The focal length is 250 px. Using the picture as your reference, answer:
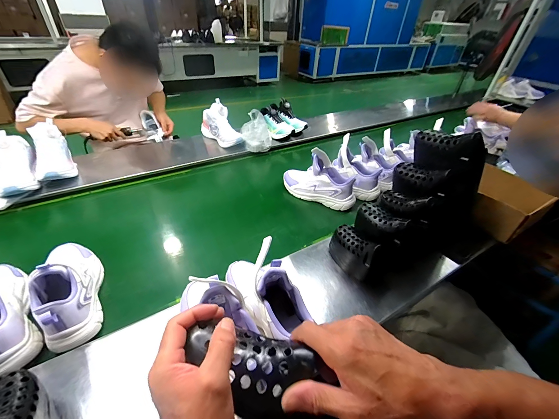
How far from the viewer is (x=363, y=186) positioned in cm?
82.7

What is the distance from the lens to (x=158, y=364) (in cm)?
22.7

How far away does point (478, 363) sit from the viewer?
758 millimetres

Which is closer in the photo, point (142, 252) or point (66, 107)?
point (142, 252)

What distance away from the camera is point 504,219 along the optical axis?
68.6 centimetres

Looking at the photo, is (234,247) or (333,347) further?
(234,247)

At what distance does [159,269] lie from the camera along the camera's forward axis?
0.60 m

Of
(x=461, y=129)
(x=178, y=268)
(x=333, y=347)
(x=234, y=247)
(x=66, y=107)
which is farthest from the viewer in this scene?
(x=461, y=129)

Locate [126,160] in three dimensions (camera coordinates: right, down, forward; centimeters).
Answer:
(-74.0, -23.7, 123.4)

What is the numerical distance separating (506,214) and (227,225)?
75.1cm

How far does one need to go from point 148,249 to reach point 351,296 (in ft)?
1.62

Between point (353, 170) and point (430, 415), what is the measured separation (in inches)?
27.11

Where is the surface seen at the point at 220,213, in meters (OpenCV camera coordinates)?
(-0.181, 0.013, 0.785)

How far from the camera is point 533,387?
25.2cm

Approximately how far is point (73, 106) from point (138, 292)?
3.015 feet

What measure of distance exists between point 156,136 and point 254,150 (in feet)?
1.70

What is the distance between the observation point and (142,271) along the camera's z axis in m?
0.59

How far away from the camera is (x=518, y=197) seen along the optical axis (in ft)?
2.64

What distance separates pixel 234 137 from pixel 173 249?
570mm

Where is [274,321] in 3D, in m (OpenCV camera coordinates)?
(-0.007, 0.175, 0.398)

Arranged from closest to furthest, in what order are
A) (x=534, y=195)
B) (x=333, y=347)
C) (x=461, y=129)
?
1. (x=333, y=347)
2. (x=534, y=195)
3. (x=461, y=129)

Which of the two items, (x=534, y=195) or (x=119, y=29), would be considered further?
(x=119, y=29)

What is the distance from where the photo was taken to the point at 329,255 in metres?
0.62
